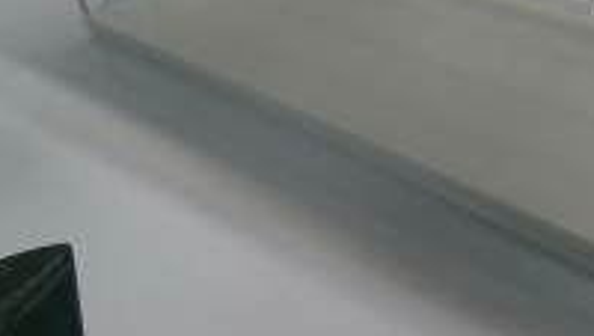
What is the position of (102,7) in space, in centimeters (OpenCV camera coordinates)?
(-11.9, -9.8, 41.8)

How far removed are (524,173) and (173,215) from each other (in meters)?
0.16

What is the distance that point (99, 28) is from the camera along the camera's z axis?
1.331ft

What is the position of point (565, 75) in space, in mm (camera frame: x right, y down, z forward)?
(127, -43, 302)

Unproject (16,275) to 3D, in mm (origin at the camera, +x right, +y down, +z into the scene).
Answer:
(-35, 13, 81)

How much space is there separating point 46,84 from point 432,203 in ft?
0.80

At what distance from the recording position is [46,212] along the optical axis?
31.5 centimetres

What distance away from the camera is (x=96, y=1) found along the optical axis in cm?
45.0

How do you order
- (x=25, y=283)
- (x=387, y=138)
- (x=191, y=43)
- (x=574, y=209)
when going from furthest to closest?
1. (x=191, y=43)
2. (x=387, y=138)
3. (x=574, y=209)
4. (x=25, y=283)

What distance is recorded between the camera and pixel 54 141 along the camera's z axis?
354 mm

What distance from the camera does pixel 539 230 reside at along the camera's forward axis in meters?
0.24

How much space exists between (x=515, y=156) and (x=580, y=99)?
4.8 centimetres

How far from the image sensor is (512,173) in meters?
0.26

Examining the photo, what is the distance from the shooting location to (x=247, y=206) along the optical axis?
0.29m

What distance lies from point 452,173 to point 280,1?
17.5 cm

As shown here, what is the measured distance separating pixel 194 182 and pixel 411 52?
128 mm

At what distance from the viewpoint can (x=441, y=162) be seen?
0.896ft

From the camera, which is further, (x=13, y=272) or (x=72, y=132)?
(x=72, y=132)

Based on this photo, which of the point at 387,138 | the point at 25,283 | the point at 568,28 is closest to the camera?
the point at 25,283

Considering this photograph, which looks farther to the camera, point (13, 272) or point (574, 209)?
point (574, 209)

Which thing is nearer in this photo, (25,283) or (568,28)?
(25,283)

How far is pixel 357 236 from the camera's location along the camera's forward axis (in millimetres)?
271
